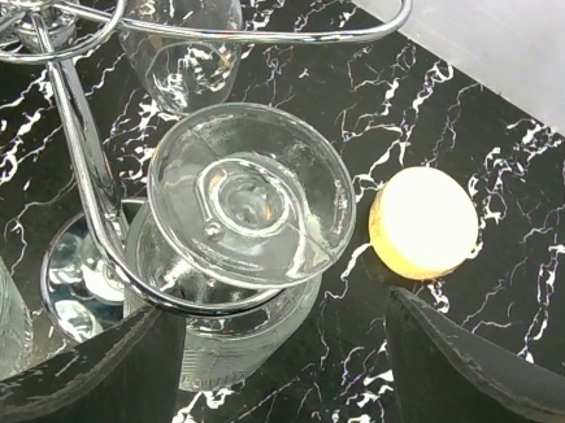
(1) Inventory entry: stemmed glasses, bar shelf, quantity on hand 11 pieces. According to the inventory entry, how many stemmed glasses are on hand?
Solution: The entry records 11 pieces on hand.
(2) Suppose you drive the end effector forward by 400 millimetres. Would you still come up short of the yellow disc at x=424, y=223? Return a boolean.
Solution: False
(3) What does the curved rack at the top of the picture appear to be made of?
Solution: Shiny, chrome-like metal
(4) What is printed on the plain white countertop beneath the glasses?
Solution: The surface beneath the glasses is not plain white; it is black with white marble-like veining.
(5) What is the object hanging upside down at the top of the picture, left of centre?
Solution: A clear stemmed glass
